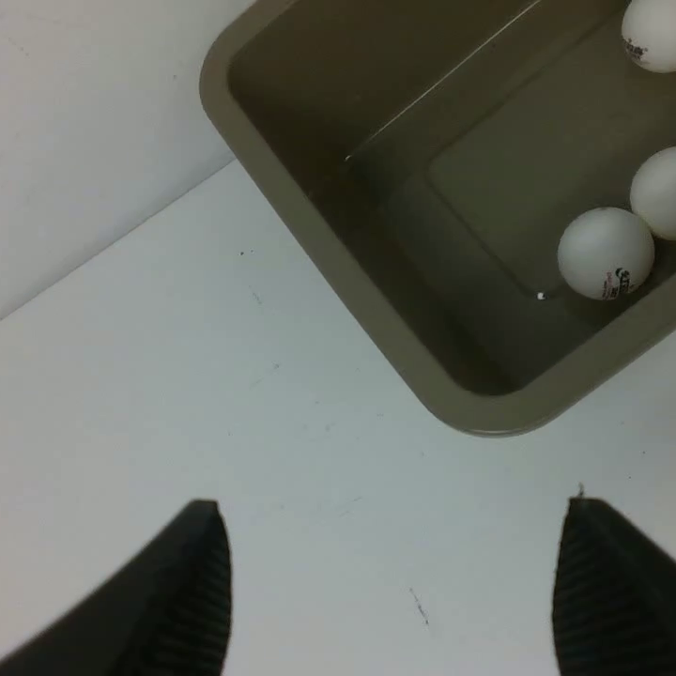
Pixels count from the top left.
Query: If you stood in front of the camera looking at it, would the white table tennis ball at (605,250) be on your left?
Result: yes
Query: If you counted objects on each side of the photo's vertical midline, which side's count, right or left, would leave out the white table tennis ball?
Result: left
